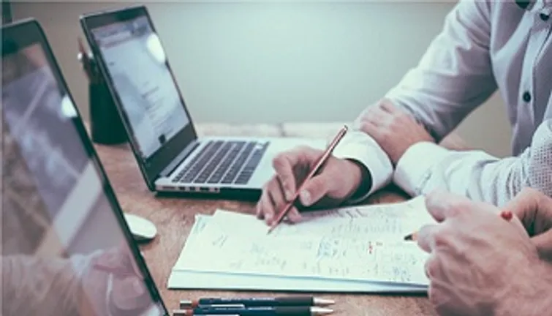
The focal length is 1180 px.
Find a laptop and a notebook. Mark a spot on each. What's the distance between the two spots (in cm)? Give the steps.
Laptop: pixel (170, 115), depth ≈ 154.8 cm
Notebook: pixel (308, 252), depth ≈ 115.8 cm
Gap across the image ≈ 22.6 cm
Depth gap = 154.8 - 115.8 = 39.0 cm
Distance = √(gap across the image² + depth gap²) = √(22.6² + 39.0²) = 45.1 cm
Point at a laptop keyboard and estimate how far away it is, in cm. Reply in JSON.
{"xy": [223, 163], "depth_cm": 147.2}
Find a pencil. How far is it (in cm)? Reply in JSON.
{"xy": [502, 215], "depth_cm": 106.2}
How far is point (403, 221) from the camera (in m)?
1.25
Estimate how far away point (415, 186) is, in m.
1.38
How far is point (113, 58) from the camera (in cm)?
139.8
